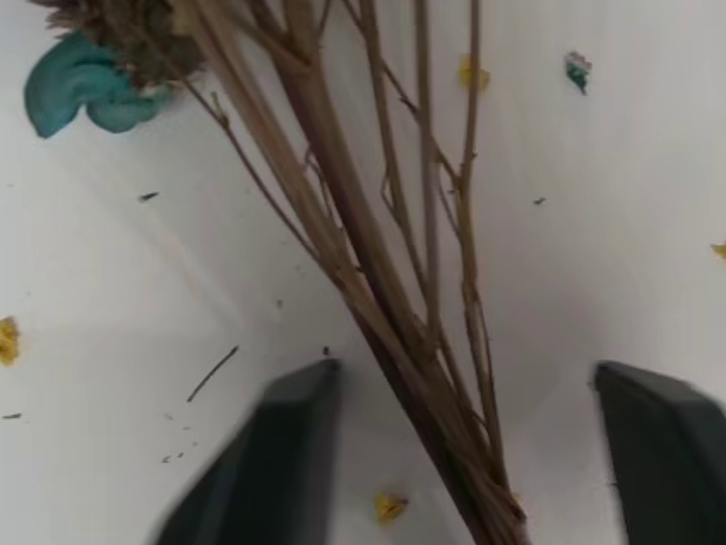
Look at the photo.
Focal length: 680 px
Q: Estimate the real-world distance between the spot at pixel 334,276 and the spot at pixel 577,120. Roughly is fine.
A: My estimate is 5 cm.
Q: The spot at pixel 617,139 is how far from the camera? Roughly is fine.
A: Depth: 11 cm.
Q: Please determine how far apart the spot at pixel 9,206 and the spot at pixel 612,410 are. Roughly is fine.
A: Straight line: 9 cm.
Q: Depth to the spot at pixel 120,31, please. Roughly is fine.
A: I'd estimate 9 cm.
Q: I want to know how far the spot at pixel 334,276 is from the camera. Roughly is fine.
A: Around 10 cm.
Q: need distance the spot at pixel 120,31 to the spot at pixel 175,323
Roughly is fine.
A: Looks like 4 cm.
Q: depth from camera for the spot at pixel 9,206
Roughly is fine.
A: It's about 10 cm away.
